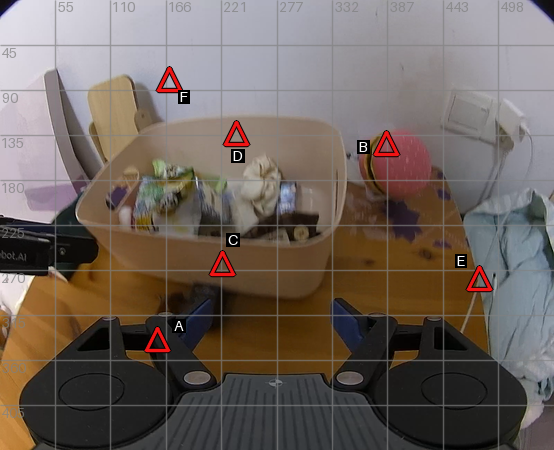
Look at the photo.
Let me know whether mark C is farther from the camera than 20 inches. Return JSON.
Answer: {"estimate": false}
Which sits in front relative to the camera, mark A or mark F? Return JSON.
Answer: {"estimate": "mark A"}
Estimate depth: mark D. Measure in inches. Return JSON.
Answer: {"estimate_in": 13.6}
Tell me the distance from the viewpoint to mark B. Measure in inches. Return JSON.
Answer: {"estimate_in": 11.4}
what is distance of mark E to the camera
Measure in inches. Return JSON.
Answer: {"estimate_in": 12.7}
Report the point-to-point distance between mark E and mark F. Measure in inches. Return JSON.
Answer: {"estimate_in": 25.3}
